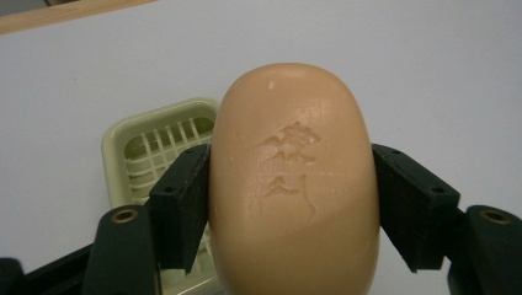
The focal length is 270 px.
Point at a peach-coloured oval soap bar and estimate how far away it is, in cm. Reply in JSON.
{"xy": [294, 205], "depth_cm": 7.1}
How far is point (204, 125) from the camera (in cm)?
20.2
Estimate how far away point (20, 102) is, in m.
0.22
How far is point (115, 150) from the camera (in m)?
0.17
